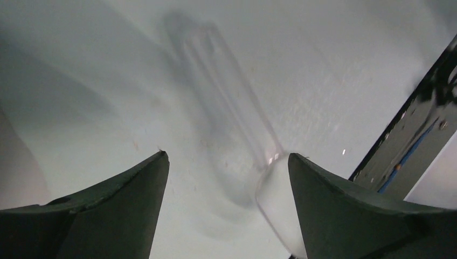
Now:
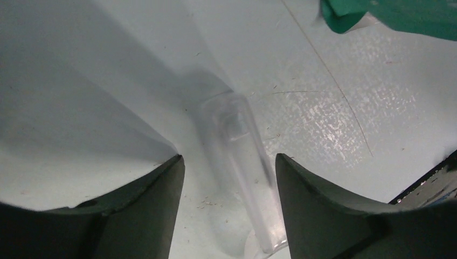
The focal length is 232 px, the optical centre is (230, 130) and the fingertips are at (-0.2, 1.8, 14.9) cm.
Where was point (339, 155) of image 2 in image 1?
[313, 87]
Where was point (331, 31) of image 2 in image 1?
out of view
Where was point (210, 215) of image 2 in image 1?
[210, 156]
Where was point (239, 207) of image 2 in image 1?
[235, 148]
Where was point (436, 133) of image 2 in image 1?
[397, 61]
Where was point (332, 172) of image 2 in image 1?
[313, 107]
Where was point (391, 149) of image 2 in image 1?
[360, 79]
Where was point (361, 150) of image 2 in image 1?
[333, 83]
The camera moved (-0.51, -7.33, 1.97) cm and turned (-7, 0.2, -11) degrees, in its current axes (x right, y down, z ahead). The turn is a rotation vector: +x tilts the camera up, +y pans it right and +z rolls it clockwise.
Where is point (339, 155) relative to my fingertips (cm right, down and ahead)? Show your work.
Same point in image 1: (313, 87)
Lens distortion: small
Without the rotation = (313, 87) rotated by (7, -0.2, 11) degrees = (324, 74)
Shift in y = 74 - 155 = -81 px
Pixels from centre = 74 - 130 = -56 px
Depth = (focal length × move down - pixels from centre × move ahead) / shift = (232 × (-7.33) - (-56) × 1.97) / (-81) = (-1700.56 - (-110.32)) / (-81) = -1590.24 / (-81) = 19.6 cm
Right of the camera = (x - centre x) × depth / focal length = (339 - 230) × 19.6 / 232 = 9.2 cm
Down from the camera = (y - centre y) × depth / focal length = (155 - 130) × 19.6 / 232 = 2.1 cm
From the fingertips = (right, down, depth) - fingertips = (9.2, 2.1, 19.6) - (-0.2, 1.8, 14.9) = (9.4, 0.3, 4.7) cm
Would closing now pinch that exact spot? no
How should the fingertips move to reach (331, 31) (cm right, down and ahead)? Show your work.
Same point in image 1: out of view, so can't triangulate
Depth by eye ≈ 14.0 cm
Right of the camera = (x - centre x) × depth / focal length = (331 - 230) × 14.0 / 232 = 6.1 cm
Down from the camera = (y - centre y) × depth / focal length = (31 - 130) × 14.0 / 232 = -6.0 cm
From the fingertips = (right, down, depth) - fingertips = (6.1, -6.0, 14.0) - (-0.2, 1.8, 14.9) = (6.3, -7.8, -0.9) cm
Would closing now pinch that exact spot? no
